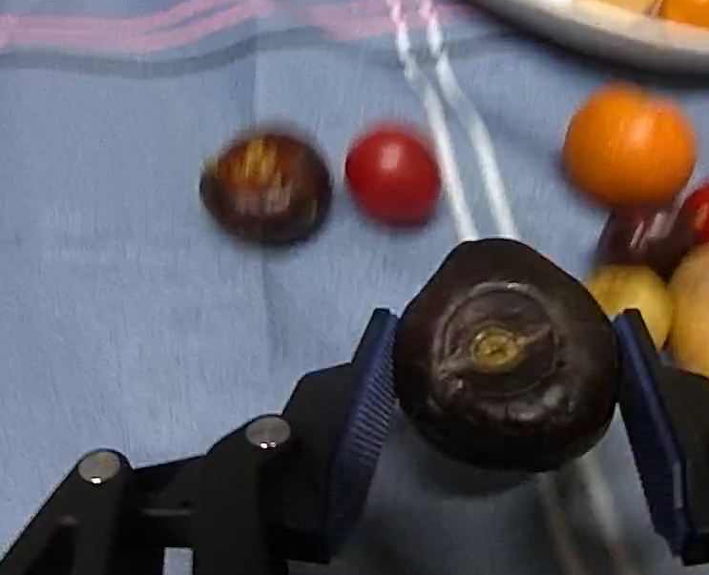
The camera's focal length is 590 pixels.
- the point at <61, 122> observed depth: 21.1 cm
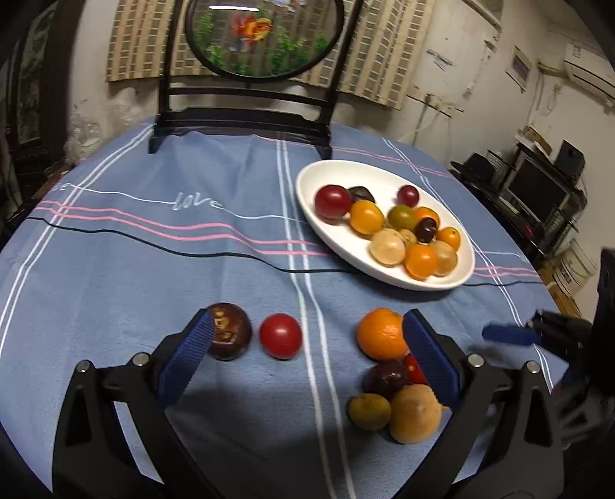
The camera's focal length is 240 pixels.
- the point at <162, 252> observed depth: 18.9 cm
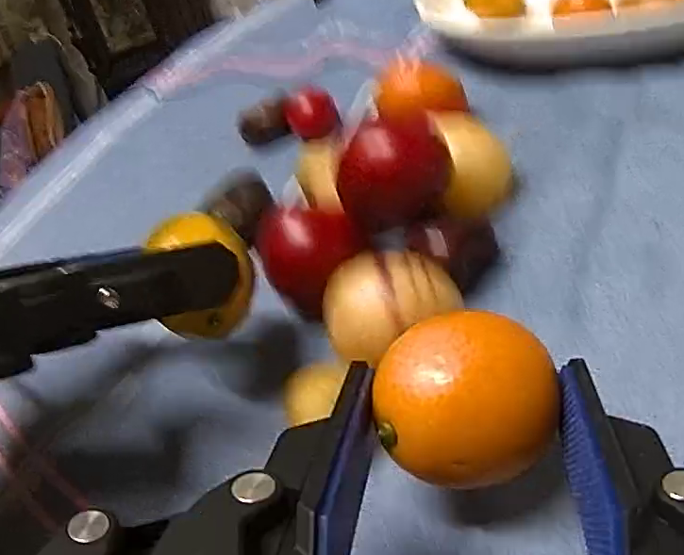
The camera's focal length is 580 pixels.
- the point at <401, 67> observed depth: 27.6 cm
